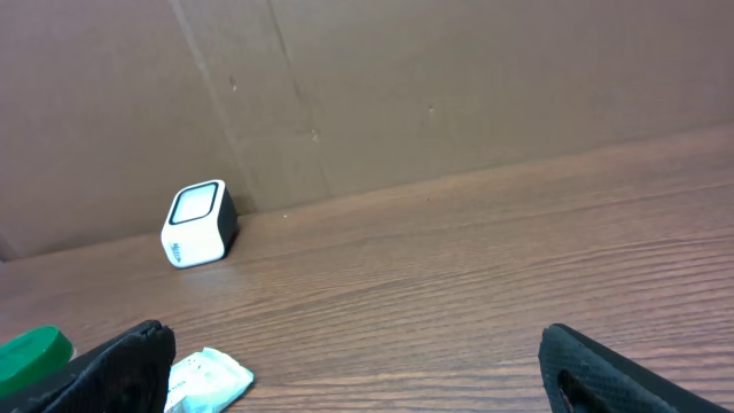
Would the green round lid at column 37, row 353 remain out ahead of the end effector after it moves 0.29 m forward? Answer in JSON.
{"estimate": false}
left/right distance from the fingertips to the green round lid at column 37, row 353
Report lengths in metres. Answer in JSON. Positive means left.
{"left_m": 0.276}
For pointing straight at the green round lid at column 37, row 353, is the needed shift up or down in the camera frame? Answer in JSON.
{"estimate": "down"}
